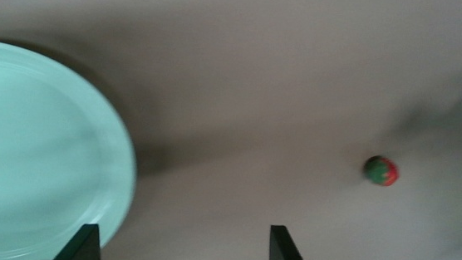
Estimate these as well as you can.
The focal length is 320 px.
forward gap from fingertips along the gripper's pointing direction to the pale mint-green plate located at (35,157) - 8.0 centimetres
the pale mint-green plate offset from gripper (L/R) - Left 11.9 centimetres
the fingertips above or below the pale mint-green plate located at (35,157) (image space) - Below
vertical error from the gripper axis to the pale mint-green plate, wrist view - Up 2.2 centimetres
